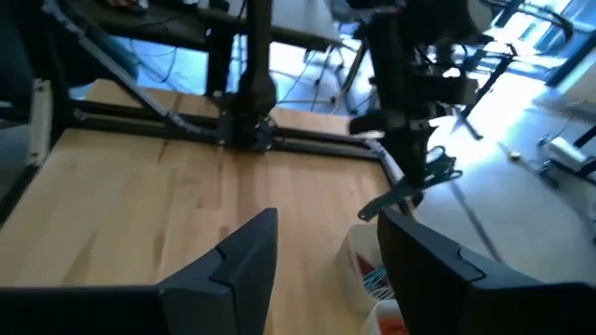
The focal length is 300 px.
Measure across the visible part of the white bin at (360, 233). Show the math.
Actual size ≈ 14.3 cm
Edge pixels: (358, 224), (358, 311)
Apparent size = 311 − 224 = 87 px
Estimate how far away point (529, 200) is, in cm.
247.9
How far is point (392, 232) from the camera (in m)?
0.091
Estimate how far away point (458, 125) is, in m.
3.105
